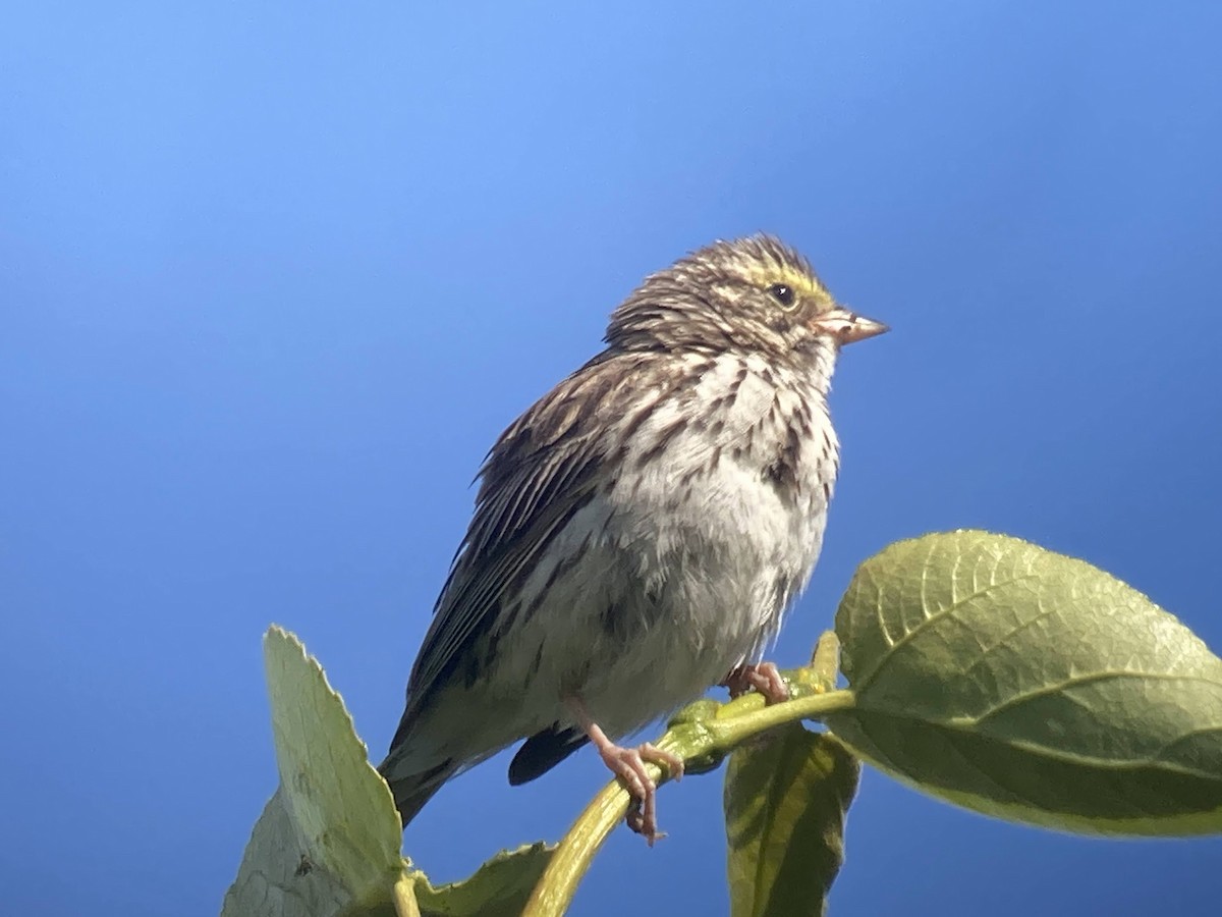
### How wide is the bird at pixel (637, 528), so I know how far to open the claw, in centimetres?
The width across the bird at pixel (637, 528) works out to 5.0 centimetres.

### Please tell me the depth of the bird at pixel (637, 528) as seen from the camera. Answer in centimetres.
Relative to the camera, the bird at pixel (637, 528) sits at a depth of 23.3 centimetres.

